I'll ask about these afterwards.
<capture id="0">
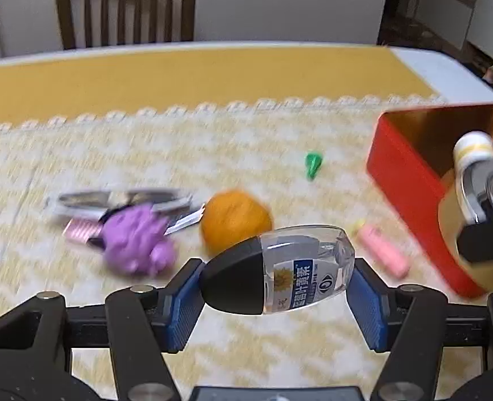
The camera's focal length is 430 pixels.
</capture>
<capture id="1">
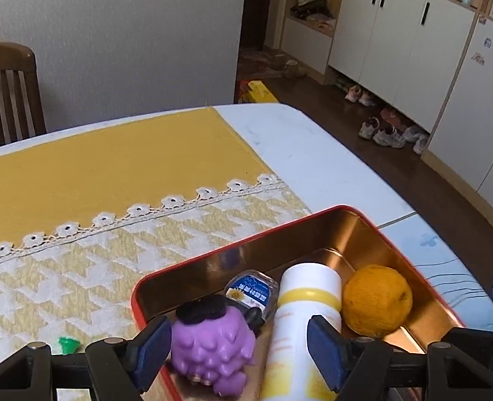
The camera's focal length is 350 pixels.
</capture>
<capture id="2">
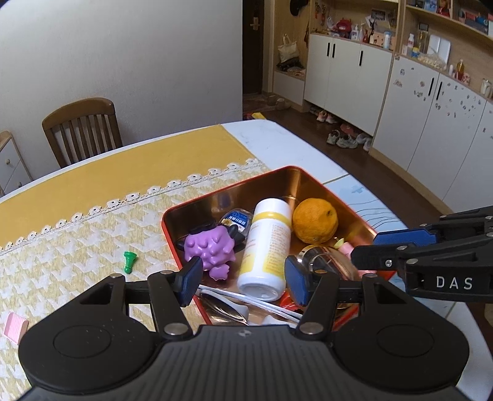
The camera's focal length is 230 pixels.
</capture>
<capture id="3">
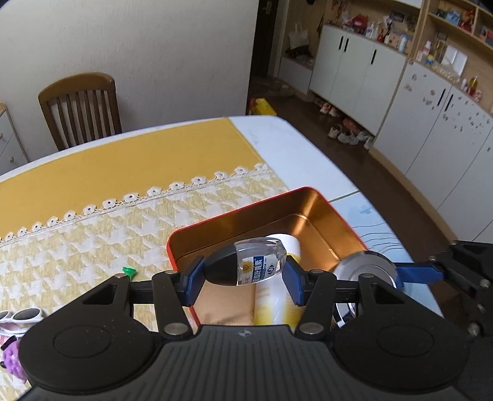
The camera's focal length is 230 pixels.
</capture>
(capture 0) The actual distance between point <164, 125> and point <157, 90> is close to 7.9 cm.
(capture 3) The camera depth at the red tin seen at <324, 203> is 26.3 cm.
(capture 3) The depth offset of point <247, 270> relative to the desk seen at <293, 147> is -30.9 cm.
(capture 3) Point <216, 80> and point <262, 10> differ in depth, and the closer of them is point <216, 80>.
